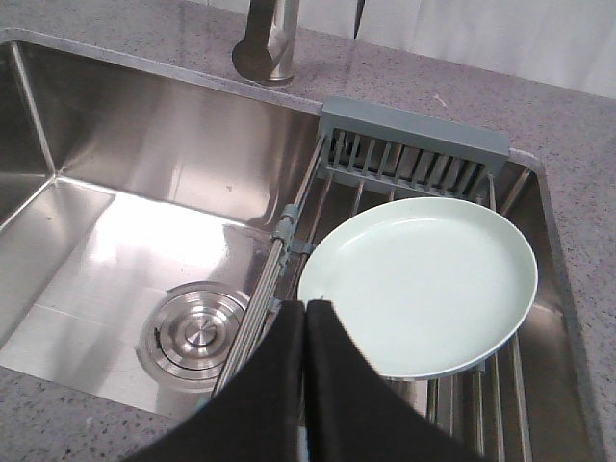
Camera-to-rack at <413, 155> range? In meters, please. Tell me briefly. Approximately 0.512 metres.
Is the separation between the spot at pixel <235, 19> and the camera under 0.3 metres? No.
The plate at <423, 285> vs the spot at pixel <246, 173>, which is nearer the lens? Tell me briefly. The closer one is the plate at <423, 285>.
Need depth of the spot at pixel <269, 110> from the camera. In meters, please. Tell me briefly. About 0.525 metres.
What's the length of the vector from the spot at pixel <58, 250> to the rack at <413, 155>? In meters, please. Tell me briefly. Approximately 0.429 metres.
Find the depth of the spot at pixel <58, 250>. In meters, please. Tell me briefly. I'd estimate 0.582 metres.
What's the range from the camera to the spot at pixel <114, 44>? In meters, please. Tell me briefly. I'd estimate 0.542 metres.
